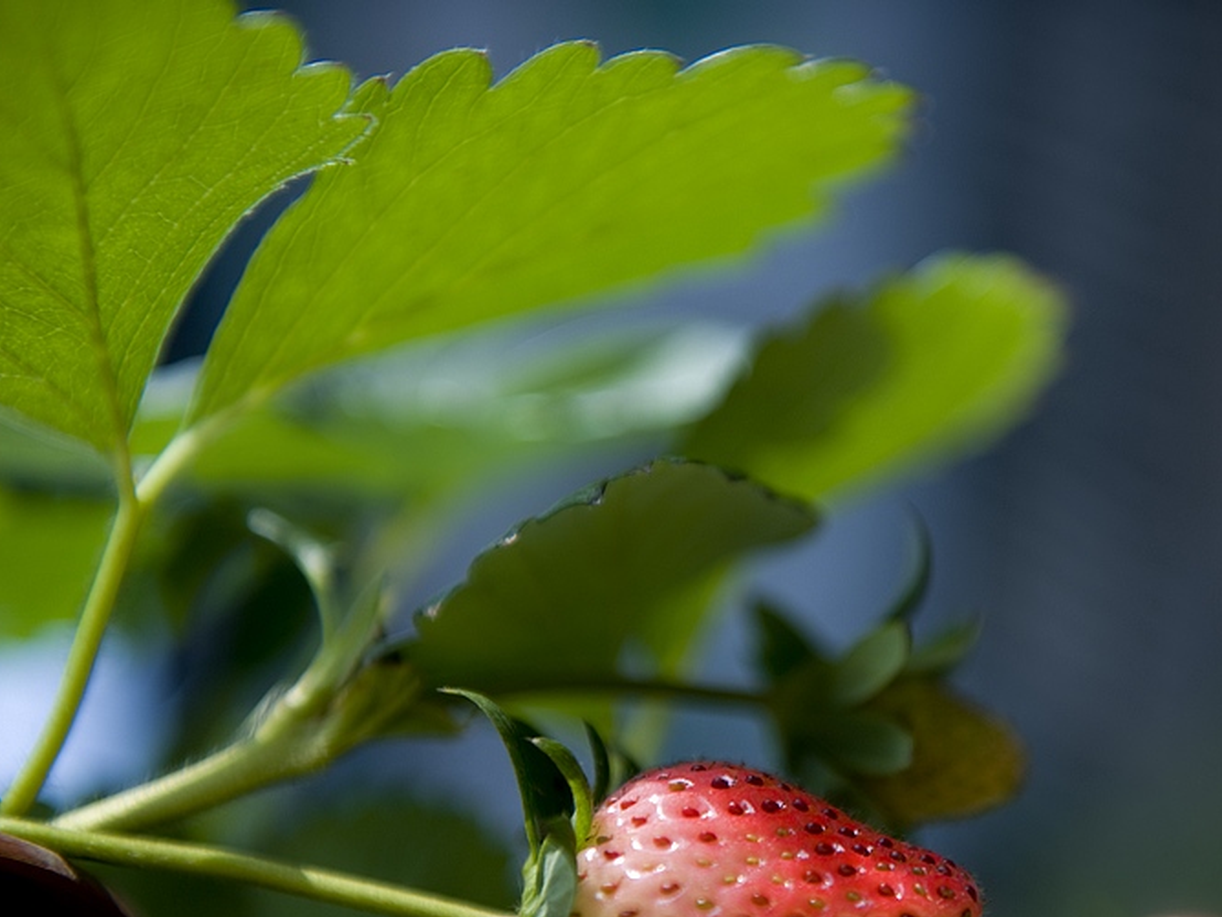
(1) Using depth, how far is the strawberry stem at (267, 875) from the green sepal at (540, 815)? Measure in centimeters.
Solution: 2.1cm.
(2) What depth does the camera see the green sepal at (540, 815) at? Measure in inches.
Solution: 7.6in.
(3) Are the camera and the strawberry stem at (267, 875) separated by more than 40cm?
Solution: No.
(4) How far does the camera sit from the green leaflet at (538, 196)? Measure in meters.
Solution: 0.198m.
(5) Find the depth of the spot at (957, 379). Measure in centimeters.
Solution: 26.3cm.
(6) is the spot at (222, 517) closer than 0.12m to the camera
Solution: No.
